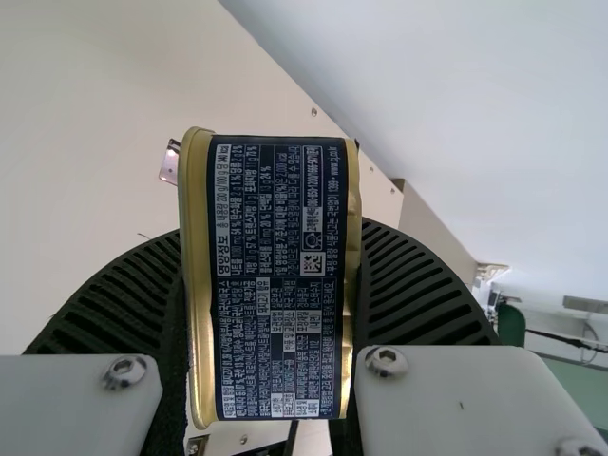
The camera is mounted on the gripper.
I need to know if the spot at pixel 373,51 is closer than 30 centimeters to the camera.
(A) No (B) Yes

(A)

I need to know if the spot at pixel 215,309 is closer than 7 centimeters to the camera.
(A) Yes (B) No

(B)

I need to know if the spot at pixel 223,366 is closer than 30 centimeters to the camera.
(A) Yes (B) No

(A)

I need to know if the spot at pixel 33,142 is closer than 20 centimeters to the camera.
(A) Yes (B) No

(B)

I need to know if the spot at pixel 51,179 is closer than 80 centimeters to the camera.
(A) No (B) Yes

(B)

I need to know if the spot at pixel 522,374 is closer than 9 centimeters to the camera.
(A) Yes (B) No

(A)

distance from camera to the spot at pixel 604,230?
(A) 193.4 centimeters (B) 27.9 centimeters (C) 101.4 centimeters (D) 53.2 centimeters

(C)

